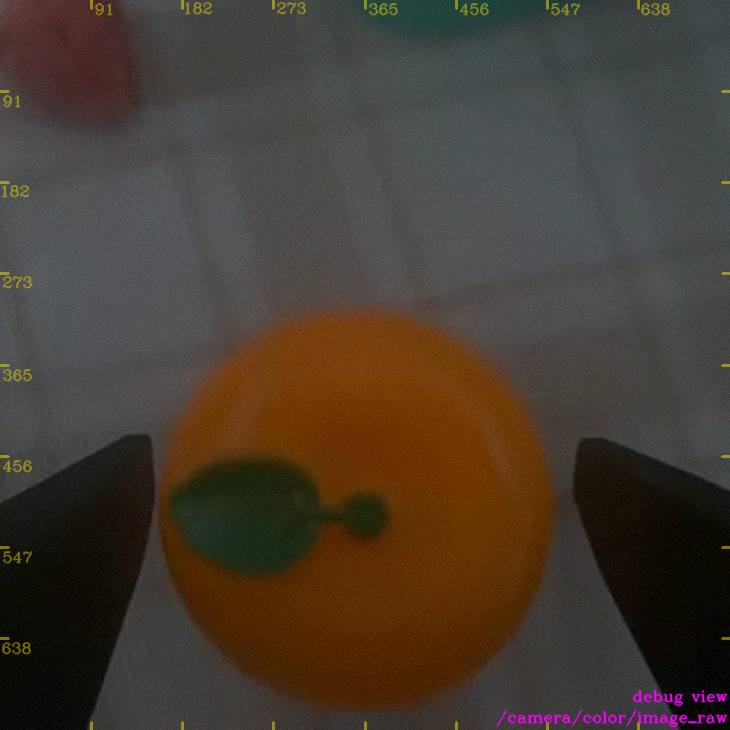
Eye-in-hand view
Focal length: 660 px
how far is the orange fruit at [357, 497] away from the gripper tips About 39mm
